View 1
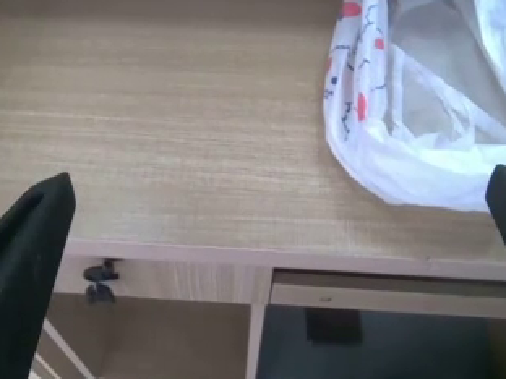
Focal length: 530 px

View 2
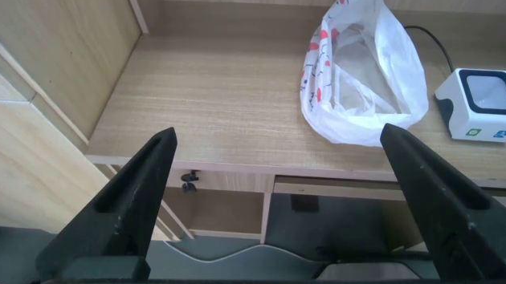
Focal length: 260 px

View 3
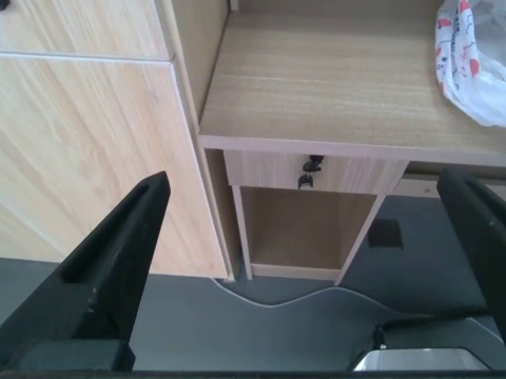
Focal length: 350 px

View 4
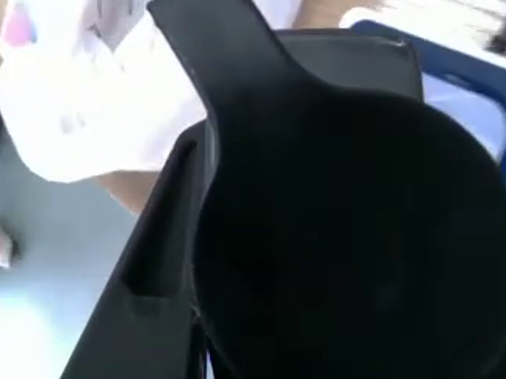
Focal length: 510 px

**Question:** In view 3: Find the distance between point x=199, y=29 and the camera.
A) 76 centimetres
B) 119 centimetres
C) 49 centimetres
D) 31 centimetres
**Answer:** C

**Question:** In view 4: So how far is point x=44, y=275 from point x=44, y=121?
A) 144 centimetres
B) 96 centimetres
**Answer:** A

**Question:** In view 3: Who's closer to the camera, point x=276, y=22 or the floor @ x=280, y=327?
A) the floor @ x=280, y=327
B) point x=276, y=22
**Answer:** B

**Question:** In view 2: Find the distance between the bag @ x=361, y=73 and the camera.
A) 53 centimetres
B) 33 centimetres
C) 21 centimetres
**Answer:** A

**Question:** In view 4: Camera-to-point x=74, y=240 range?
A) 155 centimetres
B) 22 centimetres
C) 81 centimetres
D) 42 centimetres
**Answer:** A

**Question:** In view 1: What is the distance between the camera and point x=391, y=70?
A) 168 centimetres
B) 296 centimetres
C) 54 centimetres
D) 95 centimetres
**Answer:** C

